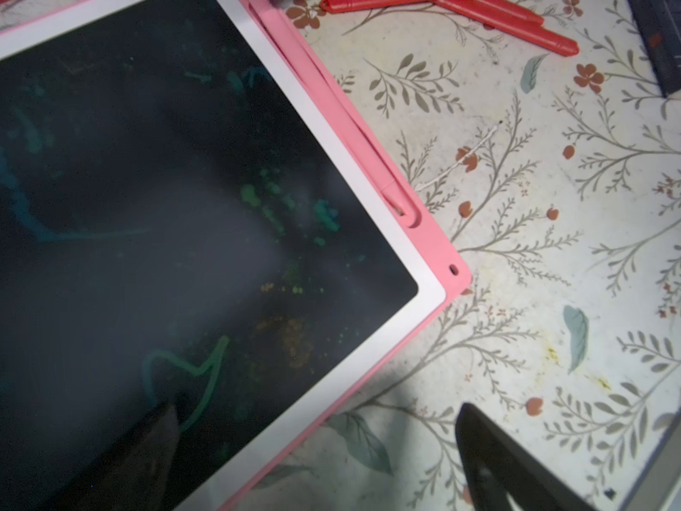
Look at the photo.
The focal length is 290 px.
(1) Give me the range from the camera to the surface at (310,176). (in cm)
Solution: Estimated at 12.0 cm.
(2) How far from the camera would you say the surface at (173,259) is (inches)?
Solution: Depth: 4.0 in.
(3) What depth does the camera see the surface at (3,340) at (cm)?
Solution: Roughly 8.4 cm from the viewpoint.
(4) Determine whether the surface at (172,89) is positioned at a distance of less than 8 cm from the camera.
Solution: No.
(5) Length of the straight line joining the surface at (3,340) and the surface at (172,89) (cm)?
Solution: The distance is about 10.3 cm.
